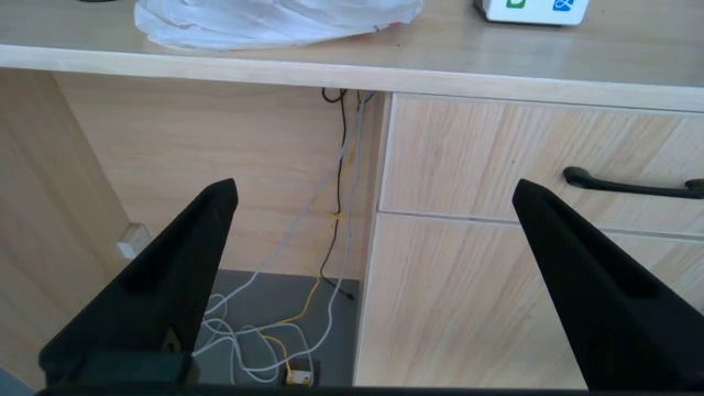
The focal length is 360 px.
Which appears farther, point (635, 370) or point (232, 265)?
point (232, 265)

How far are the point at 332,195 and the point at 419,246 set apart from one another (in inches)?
25.27

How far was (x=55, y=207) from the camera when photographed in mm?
918

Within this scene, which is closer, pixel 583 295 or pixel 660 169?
pixel 583 295

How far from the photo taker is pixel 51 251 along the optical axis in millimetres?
915

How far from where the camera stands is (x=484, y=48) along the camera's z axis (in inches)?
12.56

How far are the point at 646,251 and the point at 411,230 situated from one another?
0.26 m

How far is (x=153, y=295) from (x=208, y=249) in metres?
0.03

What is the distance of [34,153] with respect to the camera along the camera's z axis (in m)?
0.85

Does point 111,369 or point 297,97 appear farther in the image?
point 297,97

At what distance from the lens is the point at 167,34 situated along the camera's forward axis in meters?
0.31

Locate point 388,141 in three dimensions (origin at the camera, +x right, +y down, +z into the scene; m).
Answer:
(0.034, -0.059, 0.338)

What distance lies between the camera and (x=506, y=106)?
0.30 metres

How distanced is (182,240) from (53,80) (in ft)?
3.57

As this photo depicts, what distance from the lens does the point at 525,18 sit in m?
0.34

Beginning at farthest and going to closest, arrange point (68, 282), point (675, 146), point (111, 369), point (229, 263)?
1. point (229, 263)
2. point (68, 282)
3. point (675, 146)
4. point (111, 369)

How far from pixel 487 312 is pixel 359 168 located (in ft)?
1.80

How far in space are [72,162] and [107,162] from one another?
106 mm

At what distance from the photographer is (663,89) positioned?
27.9 centimetres

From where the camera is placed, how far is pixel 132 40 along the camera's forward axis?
0.33 m

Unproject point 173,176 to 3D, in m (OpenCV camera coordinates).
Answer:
(-0.524, -0.085, 1.066)

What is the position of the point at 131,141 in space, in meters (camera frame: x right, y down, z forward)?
(-0.605, -0.176, 0.994)

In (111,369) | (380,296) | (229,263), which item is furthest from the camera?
(229,263)
